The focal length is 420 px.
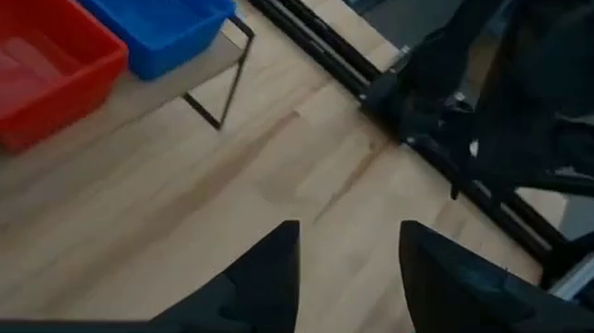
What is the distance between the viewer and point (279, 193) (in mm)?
581

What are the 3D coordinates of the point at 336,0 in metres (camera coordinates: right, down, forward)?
(0.080, -0.335, 0.843)

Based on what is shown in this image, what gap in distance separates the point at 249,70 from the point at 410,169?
30.6 cm

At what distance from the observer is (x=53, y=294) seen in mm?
433

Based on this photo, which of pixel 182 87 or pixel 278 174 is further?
pixel 278 174

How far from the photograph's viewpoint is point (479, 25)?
55.5cm

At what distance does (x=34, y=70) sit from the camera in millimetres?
362

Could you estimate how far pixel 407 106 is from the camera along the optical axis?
2.213 ft

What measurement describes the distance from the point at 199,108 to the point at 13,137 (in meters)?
0.303

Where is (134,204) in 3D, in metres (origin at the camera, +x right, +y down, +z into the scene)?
(-0.192, 0.045, 0.506)

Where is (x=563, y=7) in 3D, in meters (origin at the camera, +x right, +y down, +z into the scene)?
(0.180, -0.108, 0.274)

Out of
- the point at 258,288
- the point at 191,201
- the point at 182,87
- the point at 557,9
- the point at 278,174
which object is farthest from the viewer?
the point at 278,174

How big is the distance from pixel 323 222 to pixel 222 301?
52.3 cm

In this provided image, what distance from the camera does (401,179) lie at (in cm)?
67.0

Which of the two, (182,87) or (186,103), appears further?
(186,103)

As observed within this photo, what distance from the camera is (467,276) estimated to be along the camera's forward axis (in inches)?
2.84

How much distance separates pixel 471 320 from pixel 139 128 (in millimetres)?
547

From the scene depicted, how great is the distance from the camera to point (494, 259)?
65.5 centimetres

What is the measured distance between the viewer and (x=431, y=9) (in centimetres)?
256.9

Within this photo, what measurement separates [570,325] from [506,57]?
0.319m

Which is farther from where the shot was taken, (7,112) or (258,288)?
(7,112)

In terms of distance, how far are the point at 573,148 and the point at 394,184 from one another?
1.106 ft

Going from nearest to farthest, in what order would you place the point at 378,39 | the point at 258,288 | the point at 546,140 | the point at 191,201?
the point at 258,288, the point at 546,140, the point at 191,201, the point at 378,39
